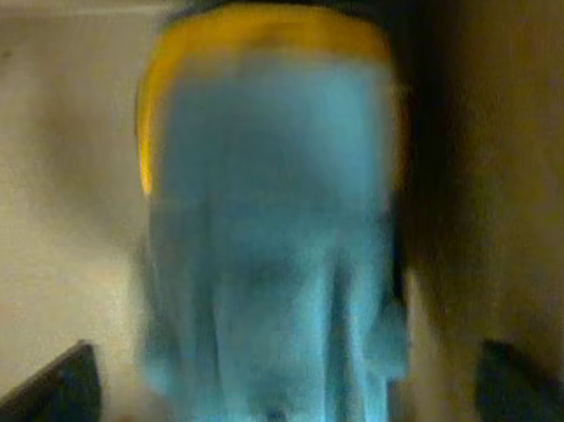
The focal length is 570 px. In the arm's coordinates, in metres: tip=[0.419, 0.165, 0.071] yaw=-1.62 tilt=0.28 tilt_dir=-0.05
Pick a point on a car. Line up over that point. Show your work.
Car: pixel (268, 93)
Going straight down, the gripper lands at: (272, 348)
Error right in the picture ~ -0.001 m
Error up in the picture ~ 0.047 m
Picture right, in the arm's axes = (cos(yaw), sin(yaw)) = (cos(-1.62), sin(-1.62)) = (-0.049, -0.999)
Picture up, in the arm's axes = (-sin(yaw), cos(yaw)) = (0.999, -0.049)
Move = error right * picture right + error up * picture up = -0.001 * (-0.049, -0.999) + 0.047 * (0.999, -0.049) = (0.047, -0.001) m
Goal = tip + move = (0.419, 0.165) + (0.047, -0.001) = (0.466, 0.164) m
Distance to move = sqrt(0.047**2 + (-0.001)**2) = 0.047 m
Already lined up (within 0.02 m)? 0.047 >= 0.02, so no
